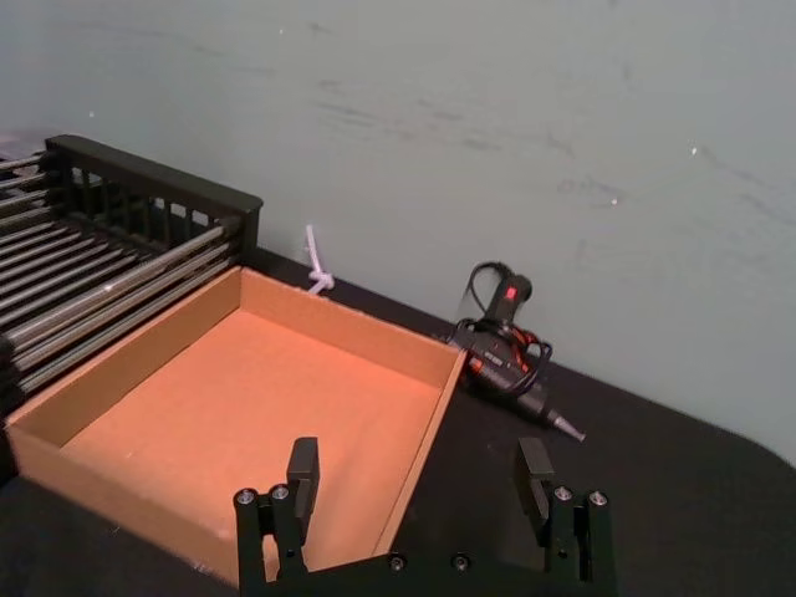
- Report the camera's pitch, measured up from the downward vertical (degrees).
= 59
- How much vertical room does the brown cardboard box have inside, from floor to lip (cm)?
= 3.8
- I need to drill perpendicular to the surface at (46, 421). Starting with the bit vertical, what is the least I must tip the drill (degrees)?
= 89
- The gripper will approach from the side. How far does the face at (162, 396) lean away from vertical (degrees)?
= 89
